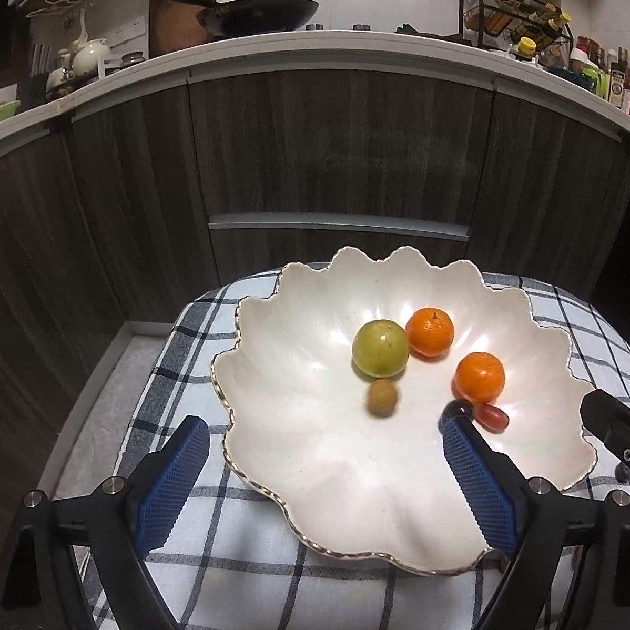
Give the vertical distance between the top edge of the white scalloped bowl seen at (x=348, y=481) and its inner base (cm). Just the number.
6

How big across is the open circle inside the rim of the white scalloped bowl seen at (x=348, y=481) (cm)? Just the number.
27

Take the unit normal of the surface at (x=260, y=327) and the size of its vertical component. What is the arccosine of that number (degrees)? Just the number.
58

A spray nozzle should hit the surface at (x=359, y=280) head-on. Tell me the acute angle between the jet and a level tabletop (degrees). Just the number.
37

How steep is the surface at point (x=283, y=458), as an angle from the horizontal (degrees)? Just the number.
51

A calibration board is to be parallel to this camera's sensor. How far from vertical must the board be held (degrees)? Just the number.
42

